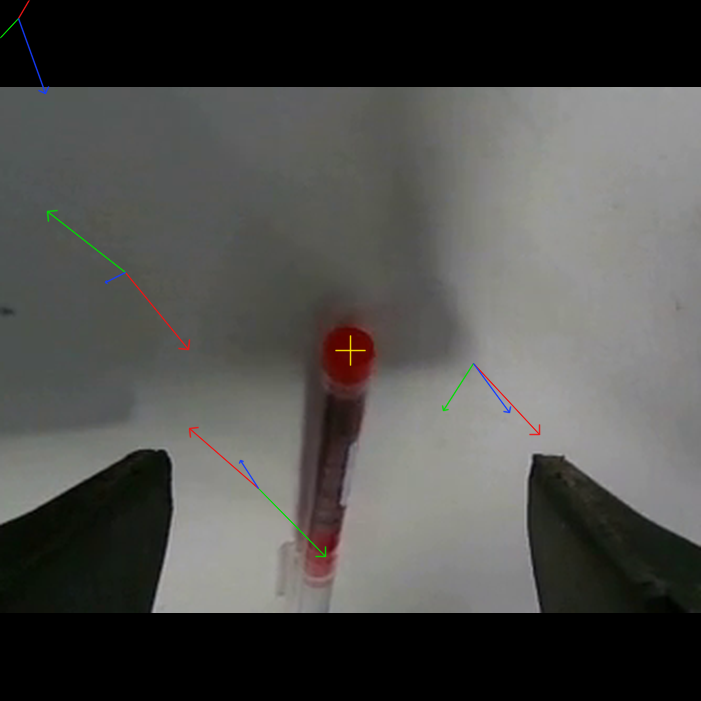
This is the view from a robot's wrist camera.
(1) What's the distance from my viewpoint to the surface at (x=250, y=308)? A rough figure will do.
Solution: It's about 14 centimeters away.
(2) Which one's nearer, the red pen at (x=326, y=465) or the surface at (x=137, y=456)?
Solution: That would be the surface at (x=137, y=456).
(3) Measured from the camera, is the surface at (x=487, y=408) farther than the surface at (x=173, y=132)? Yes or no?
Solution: yes
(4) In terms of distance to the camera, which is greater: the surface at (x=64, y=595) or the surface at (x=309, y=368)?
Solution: Probably the surface at (x=309, y=368).
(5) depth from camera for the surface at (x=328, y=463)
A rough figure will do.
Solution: I'd say 18 centimeters.
